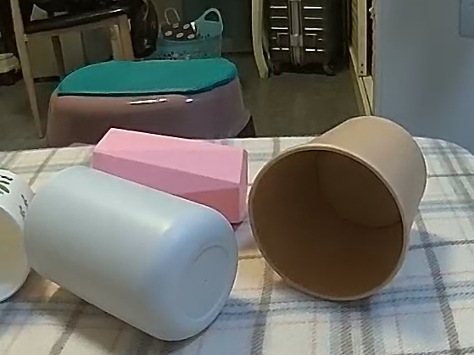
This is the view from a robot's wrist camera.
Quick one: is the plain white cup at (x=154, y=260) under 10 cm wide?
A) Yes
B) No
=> A) Yes
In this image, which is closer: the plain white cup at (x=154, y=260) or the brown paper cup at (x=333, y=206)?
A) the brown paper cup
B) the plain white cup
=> B) the plain white cup
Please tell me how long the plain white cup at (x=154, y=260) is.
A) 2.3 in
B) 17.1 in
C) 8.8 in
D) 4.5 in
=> D) 4.5 in
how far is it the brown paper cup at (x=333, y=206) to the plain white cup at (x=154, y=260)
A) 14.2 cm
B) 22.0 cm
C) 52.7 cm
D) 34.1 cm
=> A) 14.2 cm
